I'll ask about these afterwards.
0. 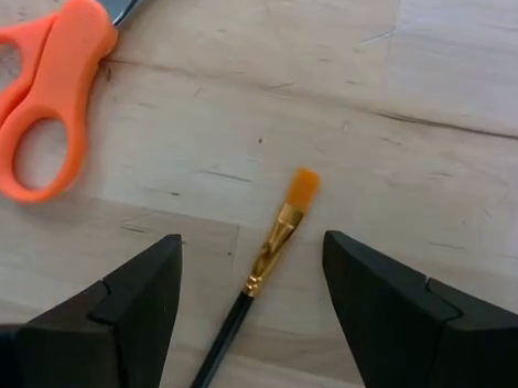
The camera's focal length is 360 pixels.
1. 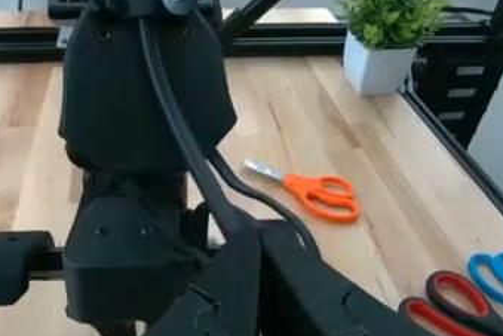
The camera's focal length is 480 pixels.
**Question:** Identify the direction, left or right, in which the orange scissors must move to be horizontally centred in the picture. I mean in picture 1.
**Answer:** Left.

